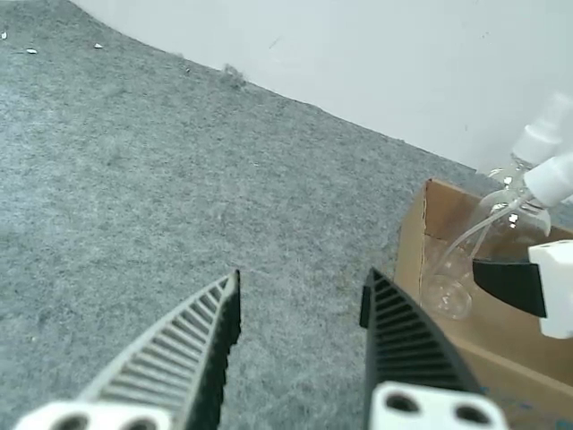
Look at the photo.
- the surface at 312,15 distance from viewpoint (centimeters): 50
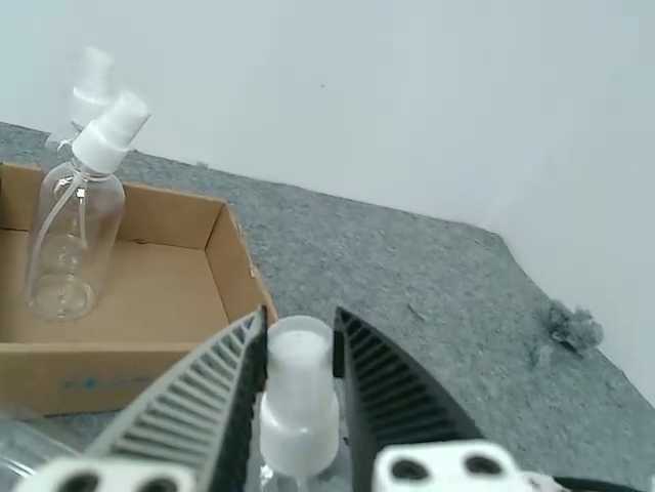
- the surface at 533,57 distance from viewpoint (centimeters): 62
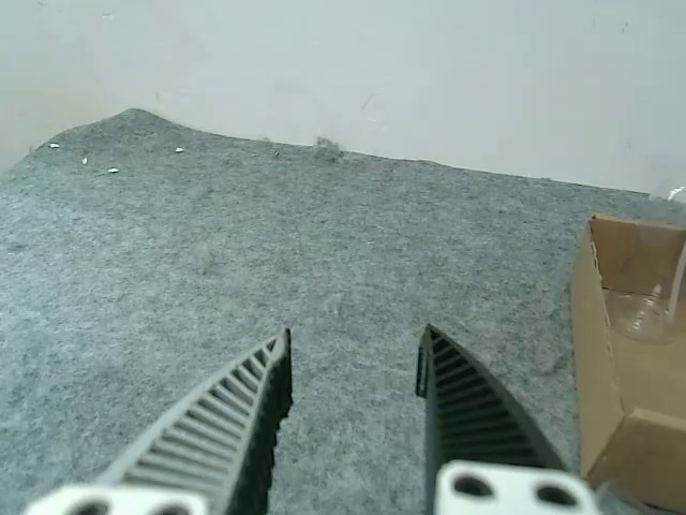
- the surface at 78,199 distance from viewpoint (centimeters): 46
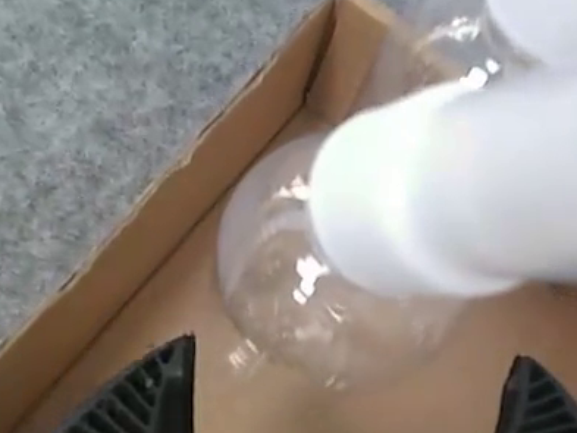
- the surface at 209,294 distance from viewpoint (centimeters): 22
